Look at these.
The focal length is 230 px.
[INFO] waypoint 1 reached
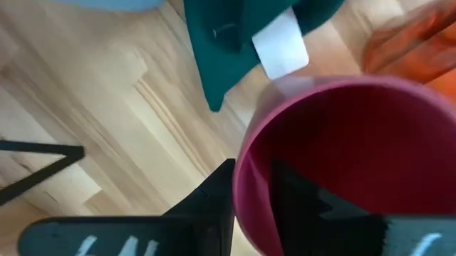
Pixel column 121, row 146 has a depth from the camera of 22.4 cm.
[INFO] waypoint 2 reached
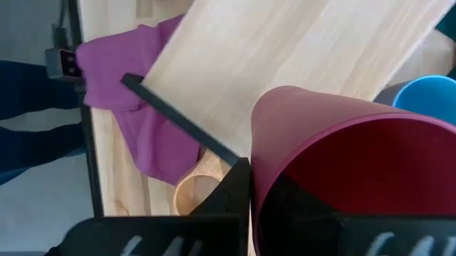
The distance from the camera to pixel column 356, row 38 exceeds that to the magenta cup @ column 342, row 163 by 8.0 cm.
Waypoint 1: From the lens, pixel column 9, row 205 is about 24.5 cm away.
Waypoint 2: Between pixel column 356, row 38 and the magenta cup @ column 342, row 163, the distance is 14.2 cm.
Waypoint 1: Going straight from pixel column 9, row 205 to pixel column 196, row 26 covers 27.5 cm.
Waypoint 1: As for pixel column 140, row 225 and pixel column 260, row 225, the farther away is pixel column 260, row 225.
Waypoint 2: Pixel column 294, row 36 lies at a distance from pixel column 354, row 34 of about 5.5 cm.
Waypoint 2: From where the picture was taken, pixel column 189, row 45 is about 23.4 cm away.
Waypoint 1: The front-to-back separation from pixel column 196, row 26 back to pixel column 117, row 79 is 3.5 cm.
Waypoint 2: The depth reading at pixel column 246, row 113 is 23.6 cm.
